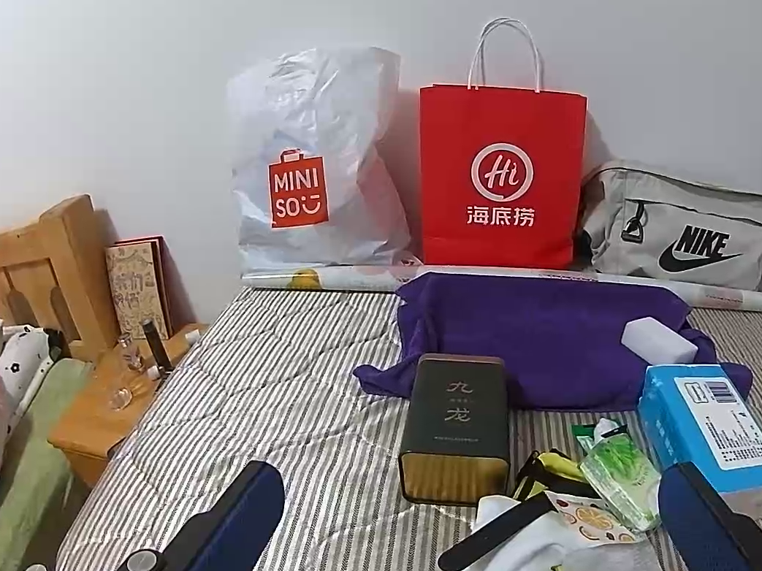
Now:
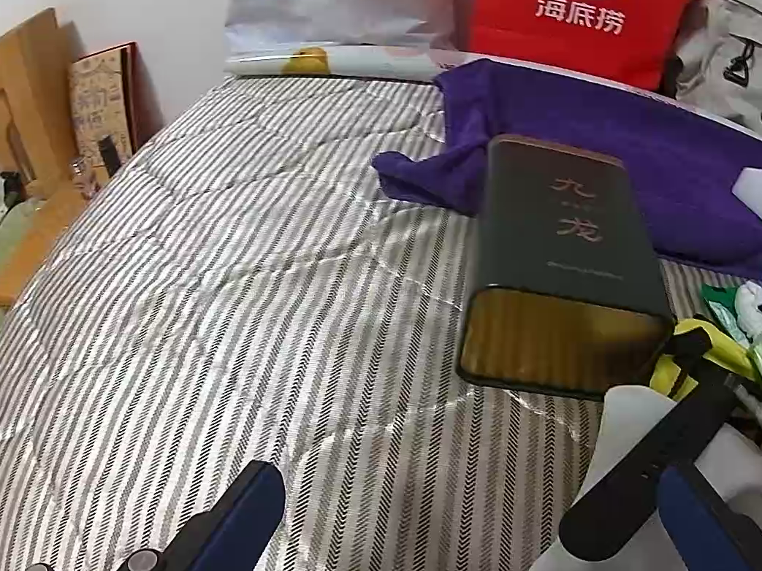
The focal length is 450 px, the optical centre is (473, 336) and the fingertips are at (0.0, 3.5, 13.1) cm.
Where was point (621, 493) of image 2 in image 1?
[468, 548]
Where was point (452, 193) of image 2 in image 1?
[403, 391]
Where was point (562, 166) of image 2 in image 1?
[457, 372]
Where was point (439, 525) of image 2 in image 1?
out of view
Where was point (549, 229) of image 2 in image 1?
[441, 417]
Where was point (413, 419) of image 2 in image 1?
[381, 522]
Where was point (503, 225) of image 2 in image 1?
[418, 417]
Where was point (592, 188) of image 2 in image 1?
[472, 385]
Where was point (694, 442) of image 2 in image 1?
[522, 522]
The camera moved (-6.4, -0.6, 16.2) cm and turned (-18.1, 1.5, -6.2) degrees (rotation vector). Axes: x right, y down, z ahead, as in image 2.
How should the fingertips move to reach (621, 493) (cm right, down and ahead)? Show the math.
Same point in image 1: (468, 548)
Lens distortion: too large to triangulate
Depth ≈ 12.9 cm
Right of the camera ≈ 4.6 cm
Down from the camera ≈ 4.9 cm
Offset = (right, down, depth) − fingertips = (4.6, 4.9, 12.9) − (0.0, 3.5, 13.1) = (4.6, 1.4, -0.2) cm
Between the fingers? maybe
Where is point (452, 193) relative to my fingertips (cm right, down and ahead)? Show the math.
Same point in image 1: (403, 391)
Lens distortion: small
Corrected for the turn = (403, 391) rotated by (18.1, -1.5, 6.2) degrees = (392, 239)
Shift in x = 392 − 452 = -60 px
Pixels from centre = 392 − 473 = -81 px
Depth = (focal length × move right − pixels from centre × move ahead) ÷ shift = (450 × (-6.4) − (-81) × 16.2) ÷ (-60) = (-2880 − (-1312.2)) ÷ (-60) = -1567.8 ÷ (-60) = 26.1 cm
Right of the camera ≈ -1.3 cm
Down from the camera ≈ -8.6 cm
Offset = (right, down, depth) − fingertips = (-1.3, -8.6, 26.1) − (0.0, 3.5, 13.1) = (-1.3, -12.1, 13.0) cm
Between the fingers? no
